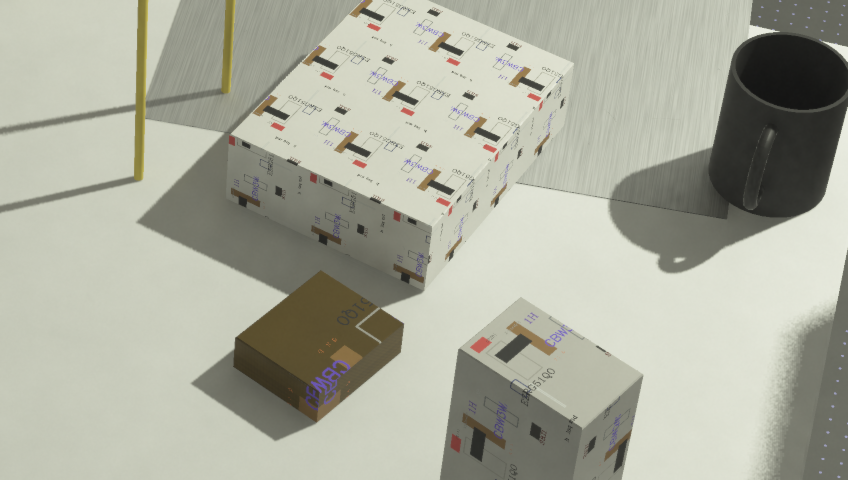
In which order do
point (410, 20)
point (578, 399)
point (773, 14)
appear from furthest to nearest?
point (773, 14) > point (410, 20) > point (578, 399)

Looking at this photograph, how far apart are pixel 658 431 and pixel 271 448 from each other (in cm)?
25.9

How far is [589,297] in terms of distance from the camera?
194.3cm

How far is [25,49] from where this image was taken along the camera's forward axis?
81.86 inches

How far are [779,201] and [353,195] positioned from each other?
32.0 cm

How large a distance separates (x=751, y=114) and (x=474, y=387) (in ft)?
1.251

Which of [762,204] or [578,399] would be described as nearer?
[578,399]

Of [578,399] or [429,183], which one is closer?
[578,399]

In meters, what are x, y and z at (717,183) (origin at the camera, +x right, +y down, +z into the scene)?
(0.214, -0.041, 2.029)

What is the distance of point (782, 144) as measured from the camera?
196.9 centimetres

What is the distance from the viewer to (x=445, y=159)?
1939 mm

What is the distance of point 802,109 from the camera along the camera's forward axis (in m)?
2.050

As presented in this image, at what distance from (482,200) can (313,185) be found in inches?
4.91

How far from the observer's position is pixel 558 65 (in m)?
2.023

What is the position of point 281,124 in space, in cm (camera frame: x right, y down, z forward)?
(-10.0, -8.1, 195.0)

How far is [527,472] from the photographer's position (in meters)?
1.703

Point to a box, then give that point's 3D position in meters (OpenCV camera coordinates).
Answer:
[399,135], at (-0.017, -0.073, 1.953)

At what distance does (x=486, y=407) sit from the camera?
5.565 feet
